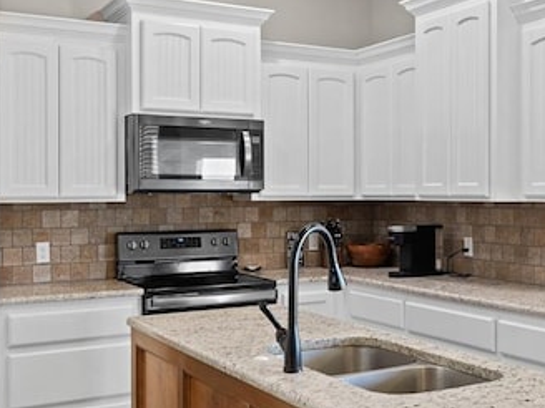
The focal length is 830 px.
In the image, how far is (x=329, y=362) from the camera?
104 inches

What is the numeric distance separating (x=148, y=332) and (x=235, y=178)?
2006 mm

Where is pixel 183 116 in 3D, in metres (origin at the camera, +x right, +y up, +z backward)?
(-0.48, 0.48, -4.64)

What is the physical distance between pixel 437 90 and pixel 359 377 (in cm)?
248

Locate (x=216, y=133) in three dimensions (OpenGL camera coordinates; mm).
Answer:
(-312, 402, -4776)

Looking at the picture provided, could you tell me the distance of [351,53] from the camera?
5345 mm

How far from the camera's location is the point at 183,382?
2661 millimetres

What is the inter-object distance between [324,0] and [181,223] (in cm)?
187

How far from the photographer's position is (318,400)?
74.0 inches

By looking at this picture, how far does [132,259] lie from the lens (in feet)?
16.2

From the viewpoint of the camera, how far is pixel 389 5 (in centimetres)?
567

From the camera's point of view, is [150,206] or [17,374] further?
[150,206]

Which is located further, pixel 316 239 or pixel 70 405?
pixel 316 239

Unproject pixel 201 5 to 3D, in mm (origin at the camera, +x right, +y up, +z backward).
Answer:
(-386, 1101, -4655)

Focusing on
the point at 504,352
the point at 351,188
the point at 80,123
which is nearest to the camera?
the point at 504,352

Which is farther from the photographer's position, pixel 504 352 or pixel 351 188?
pixel 351 188

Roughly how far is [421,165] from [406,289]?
74cm

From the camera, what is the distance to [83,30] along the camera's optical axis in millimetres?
4509

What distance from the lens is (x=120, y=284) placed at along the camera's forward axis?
4.58 meters

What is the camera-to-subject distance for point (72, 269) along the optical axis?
190 inches

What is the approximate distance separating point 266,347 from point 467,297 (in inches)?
68.1

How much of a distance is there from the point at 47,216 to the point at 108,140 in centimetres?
59

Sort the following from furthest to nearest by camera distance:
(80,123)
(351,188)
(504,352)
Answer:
(351,188) → (80,123) → (504,352)
